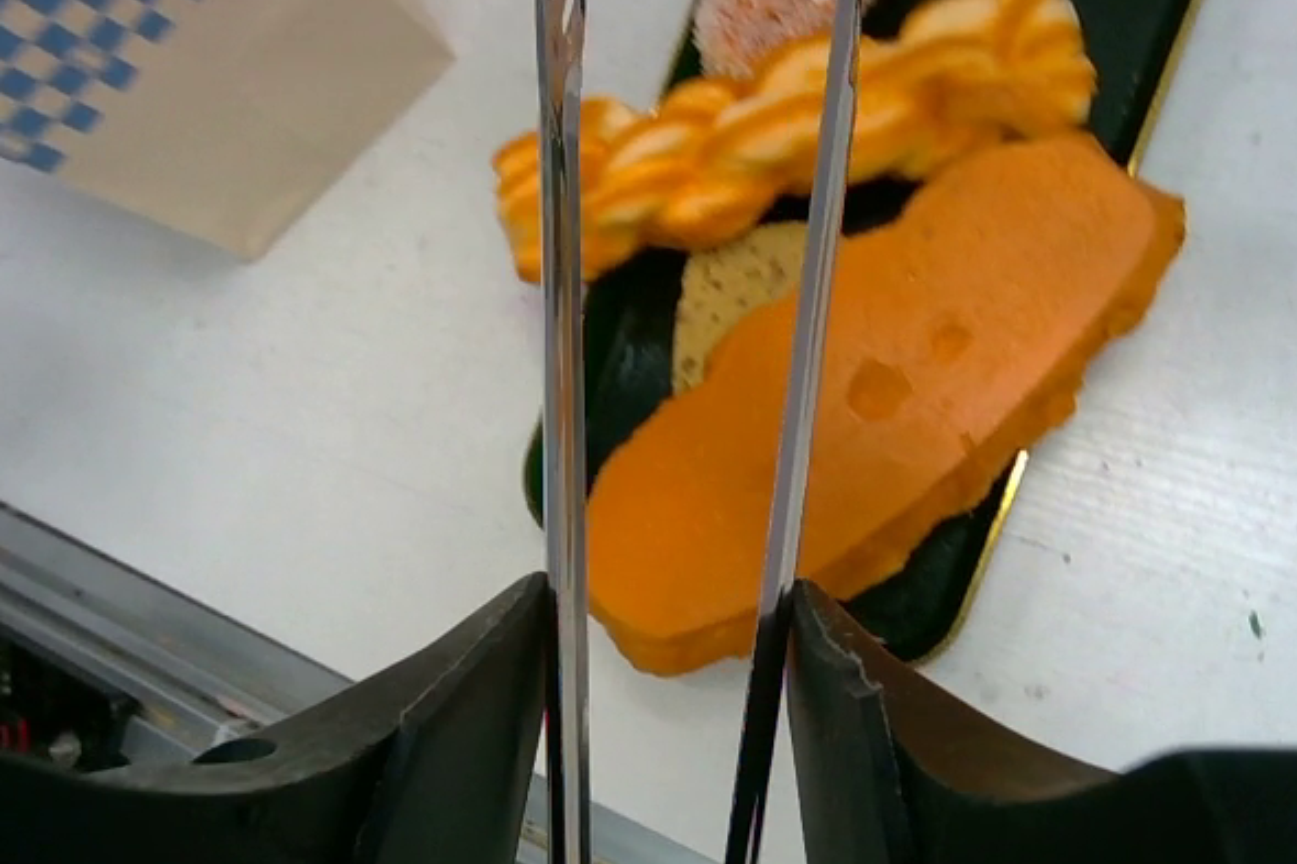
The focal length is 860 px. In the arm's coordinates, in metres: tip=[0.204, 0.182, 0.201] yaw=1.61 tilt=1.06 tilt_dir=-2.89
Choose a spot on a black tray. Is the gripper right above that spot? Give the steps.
Black tray: at (1135, 7)
Spot straight below the gripper: (861, 611)
Offset right in the image ≈ 0.105 m
Offset up in the image ≈ 0.218 m
Image right, in the arm's axes = (cos(yaw), sin(yaw)) = (cos(1.61), sin(1.61)) = (-0.039, 0.999)
Image up, in the arm's axes = (-sin(yaw), cos(yaw)) = (-0.999, -0.039)
Move = offset right × image right + offset up × image up = 0.105 × (-0.039, 0.999) + 0.218 × (-0.999, -0.039) = (-0.222, 0.096) m
Target = tip + move = (0.204, 0.182) + (-0.222, 0.096) = (-0.018, 0.278) m
Distance to move = √((-0.222)² + 0.096²) = 0.242 m
Lined up (within 0.02 m)? 0.242 ≥ 0.02, so no
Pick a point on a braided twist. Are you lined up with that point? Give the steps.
Braided twist: at (983, 64)
Spot straight below the gripper: (861, 611)
Offset right in the image ≈ 0.052 m
Offset up in the image ≈ 0.185 m
Image right, in the arm's axes = (cos(yaw), sin(yaw)) = (cos(1.61), sin(1.61)) = (-0.039, 0.999)
Image up, in the arm's axes = (-sin(yaw), cos(yaw)) = (-0.999, -0.039)
Move = offset right × image right + offset up × image up = 0.052 × (-0.039, 0.999) + 0.185 × (-0.999, -0.039) = (-0.187, 0.045) m
Target = tip + move = (0.204, 0.182) + (-0.187, 0.045) = (0.017, 0.227) m
Distance to move = √((-0.187)² + 0.045²) = 0.192 m
Lined up (within 0.02 m)? 0.192 ≥ 0.02, so no
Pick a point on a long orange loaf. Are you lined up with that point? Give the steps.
Long orange loaf: at (974, 311)
Spot straight below the gripper: (861, 611)
Offset right in the image ≈ 0.048 m
Offset up in the image ≈ 0.090 m
Image right, in the arm's axes = (cos(yaw), sin(yaw)) = (cos(1.61), sin(1.61)) = (-0.039, 0.999)
Image up, in the arm's axes = (-sin(yaw), cos(yaw)) = (-0.999, -0.039)
Move = offset right × image right + offset up × image up = 0.048 × (-0.039, 0.999) + 0.090 × (-0.999, -0.039) = (-0.092, 0.044) m
Target = tip + move = (0.204, 0.182) + (-0.092, 0.044) = (0.112, 0.226) m
Distance to move = √((-0.092)² + 0.044²) = 0.102 m
Lined up (within 0.02 m)? 0.102 ≥ 0.02, so no
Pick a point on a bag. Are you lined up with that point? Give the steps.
Bag: at (203, 97)
Spot straight below the gripper: (861, 611)
Offset right in the image ≈ -0.258 m
Offset up in the image ≈ 0.213 m
Image right, in the arm's axes = (cos(yaw), sin(yaw)) = (cos(1.61), sin(1.61)) = (-0.039, 0.999)
Image up, in the arm's axes = (-sin(yaw), cos(yaw)) = (-0.999, -0.039)
Move = offset right × image right + offset up × image up = -0.258 × (-0.039, 0.999) + 0.213 × (-0.999, -0.039) = (-0.203, -0.266) m
Target = tip + move = (0.204, 0.182) + (-0.203, -0.266) = (0.001, -0.084) m
Distance to move = √((-0.203)² + (-0.266)²) = 0.335 m
Lined up (within 0.02 m)? 0.335 ≥ 0.02, so no
